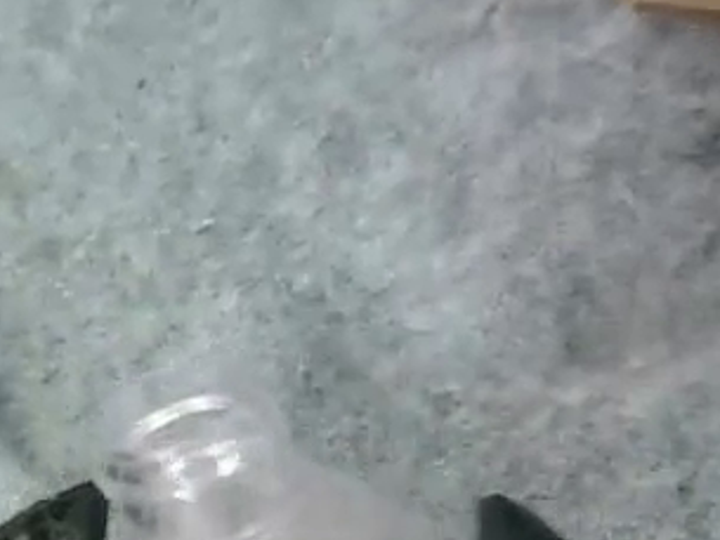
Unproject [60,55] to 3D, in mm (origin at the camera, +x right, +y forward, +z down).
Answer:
(-40, 142, -29)

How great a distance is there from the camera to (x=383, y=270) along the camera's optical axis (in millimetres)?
161

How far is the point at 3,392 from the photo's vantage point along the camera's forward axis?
151 millimetres

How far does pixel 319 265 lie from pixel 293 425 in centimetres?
2.6

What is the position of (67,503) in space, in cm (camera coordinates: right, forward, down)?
(-3.6, 12.6, 2.9)

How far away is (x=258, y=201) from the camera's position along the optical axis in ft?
0.505

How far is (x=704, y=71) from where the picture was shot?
0.165 m

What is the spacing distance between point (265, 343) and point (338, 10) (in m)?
0.049

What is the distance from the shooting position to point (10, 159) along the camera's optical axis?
14.4 cm

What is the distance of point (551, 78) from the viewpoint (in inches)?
6.29

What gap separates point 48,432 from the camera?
0.504ft

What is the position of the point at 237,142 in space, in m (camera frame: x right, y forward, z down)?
(-0.017, 0.151, -0.018)

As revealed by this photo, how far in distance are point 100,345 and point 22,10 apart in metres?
0.048

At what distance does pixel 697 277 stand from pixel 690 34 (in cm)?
3.7

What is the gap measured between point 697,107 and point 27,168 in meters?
0.098

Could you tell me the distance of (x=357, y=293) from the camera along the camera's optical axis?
16.1cm

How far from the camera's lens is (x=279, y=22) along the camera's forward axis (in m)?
0.149
